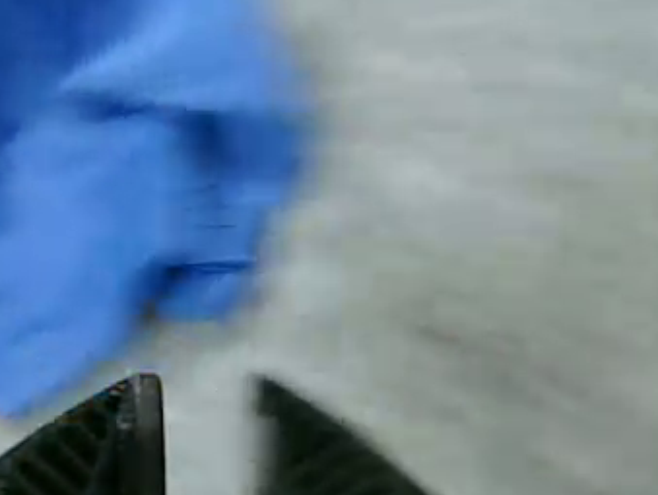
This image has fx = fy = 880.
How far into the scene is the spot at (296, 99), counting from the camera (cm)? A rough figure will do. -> The depth of the spot at (296, 99) is 26 centimetres.
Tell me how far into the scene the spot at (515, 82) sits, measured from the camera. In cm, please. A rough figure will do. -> The depth of the spot at (515, 82) is 27 centimetres.
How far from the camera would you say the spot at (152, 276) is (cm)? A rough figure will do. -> The z-distance from the camera to the spot at (152, 276) is 24 centimetres.
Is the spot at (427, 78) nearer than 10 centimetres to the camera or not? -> No
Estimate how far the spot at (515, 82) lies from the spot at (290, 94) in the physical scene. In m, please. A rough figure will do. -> Taking depth into account, the spot at (290, 94) and the spot at (515, 82) are 0.07 metres apart.
